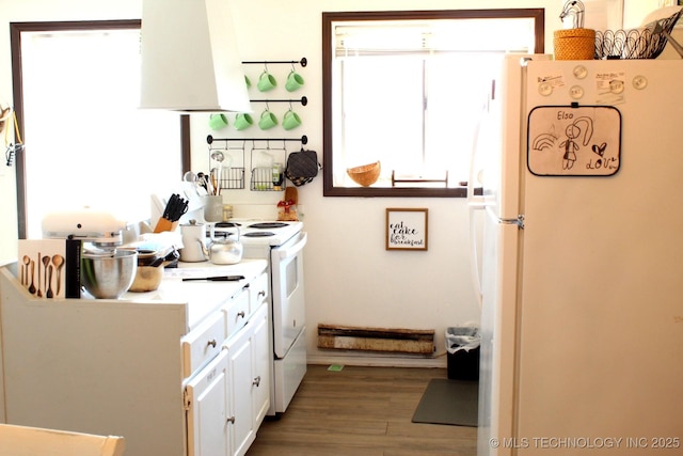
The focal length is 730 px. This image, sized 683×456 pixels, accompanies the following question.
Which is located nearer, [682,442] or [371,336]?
[682,442]

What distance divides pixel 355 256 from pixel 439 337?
737mm

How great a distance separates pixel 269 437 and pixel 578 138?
2.13 meters

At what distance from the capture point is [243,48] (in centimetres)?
455

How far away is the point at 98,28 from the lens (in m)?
4.58

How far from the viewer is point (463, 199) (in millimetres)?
4496

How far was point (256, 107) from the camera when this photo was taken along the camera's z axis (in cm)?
457

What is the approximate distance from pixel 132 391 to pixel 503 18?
3.10 metres

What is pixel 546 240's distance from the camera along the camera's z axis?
92.4 inches

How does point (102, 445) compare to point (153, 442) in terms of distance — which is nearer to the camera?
point (102, 445)

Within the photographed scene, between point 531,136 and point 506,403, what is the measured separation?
89 centimetres

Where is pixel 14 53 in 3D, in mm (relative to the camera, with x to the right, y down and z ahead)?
(-2077, -1105, 4621)

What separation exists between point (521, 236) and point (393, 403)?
76.5 inches

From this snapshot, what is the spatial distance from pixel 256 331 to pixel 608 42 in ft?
6.37

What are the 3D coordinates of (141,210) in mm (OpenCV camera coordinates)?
(-1323, -113, 4812)

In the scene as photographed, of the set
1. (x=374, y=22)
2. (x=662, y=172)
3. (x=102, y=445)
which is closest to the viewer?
(x=102, y=445)

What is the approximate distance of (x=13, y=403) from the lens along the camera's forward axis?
256 centimetres

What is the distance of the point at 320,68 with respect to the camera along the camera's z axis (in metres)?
4.50

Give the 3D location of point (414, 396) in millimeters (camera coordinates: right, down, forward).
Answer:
(416, 959, 4137)

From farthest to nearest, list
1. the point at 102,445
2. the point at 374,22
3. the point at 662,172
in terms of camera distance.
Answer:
the point at 374,22
the point at 662,172
the point at 102,445

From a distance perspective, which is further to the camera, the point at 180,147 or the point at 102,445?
the point at 180,147

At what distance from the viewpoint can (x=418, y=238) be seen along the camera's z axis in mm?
4539

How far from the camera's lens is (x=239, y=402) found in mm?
3057
